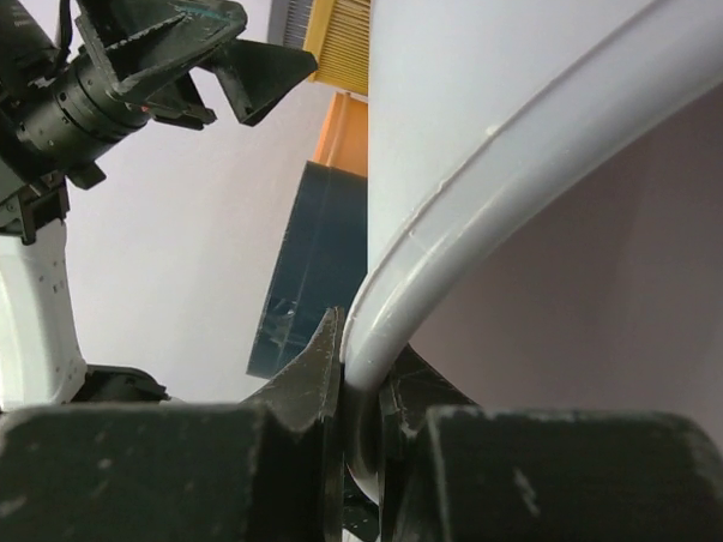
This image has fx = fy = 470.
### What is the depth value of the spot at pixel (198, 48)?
About 24.9 centimeters

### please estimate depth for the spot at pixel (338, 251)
About 36.9 centimeters

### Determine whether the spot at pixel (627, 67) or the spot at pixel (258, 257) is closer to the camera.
The spot at pixel (627, 67)

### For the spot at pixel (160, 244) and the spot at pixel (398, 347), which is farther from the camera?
The spot at pixel (160, 244)

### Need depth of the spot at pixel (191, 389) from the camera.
About 79.9 centimeters

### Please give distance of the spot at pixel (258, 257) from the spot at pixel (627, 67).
About 80.4 centimeters

